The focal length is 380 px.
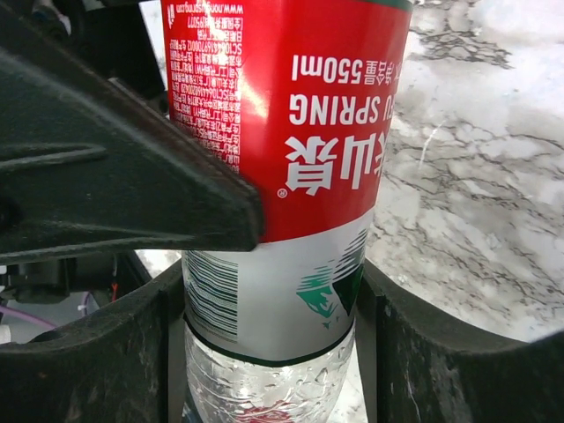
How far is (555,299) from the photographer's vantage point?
0.223 meters

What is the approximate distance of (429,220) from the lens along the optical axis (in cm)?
27.6

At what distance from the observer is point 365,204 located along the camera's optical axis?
0.316 feet

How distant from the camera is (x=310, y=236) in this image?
89 millimetres

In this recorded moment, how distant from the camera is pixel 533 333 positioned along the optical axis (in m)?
0.229

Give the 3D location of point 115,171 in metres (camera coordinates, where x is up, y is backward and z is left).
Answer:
(0.008, -0.078, 0.034)

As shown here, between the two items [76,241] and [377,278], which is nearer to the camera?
[76,241]

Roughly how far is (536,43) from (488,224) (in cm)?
12.1

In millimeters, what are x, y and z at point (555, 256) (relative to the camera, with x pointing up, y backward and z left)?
(-28, -225, -166)

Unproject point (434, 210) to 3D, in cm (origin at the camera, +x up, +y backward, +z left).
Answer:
(0.1, -27.4, -11.1)

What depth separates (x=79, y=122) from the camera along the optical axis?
74 millimetres

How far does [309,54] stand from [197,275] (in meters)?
0.061

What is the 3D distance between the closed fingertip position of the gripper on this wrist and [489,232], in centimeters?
17.3

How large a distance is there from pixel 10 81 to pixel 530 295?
27.2 cm

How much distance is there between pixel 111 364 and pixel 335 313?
5.7cm

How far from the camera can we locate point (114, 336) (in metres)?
0.073

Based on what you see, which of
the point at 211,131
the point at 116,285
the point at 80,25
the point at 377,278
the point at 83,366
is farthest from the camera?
the point at 116,285

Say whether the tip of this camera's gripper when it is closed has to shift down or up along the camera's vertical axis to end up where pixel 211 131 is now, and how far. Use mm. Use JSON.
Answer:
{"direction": "up", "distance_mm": 36}

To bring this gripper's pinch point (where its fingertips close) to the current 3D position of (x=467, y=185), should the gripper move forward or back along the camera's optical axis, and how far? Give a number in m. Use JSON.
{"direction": "forward", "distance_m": 0.112}

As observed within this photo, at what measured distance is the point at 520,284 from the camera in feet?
0.774

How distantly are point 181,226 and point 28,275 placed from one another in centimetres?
43.7

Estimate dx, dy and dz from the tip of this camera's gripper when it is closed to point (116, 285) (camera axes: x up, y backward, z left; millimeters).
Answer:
(-81, -377, 223)

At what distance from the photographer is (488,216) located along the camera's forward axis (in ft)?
0.823

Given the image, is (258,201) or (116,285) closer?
(258,201)

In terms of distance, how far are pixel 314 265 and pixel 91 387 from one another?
5.2 cm

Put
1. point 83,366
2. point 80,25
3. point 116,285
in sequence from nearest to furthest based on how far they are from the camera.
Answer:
point 83,366 < point 80,25 < point 116,285
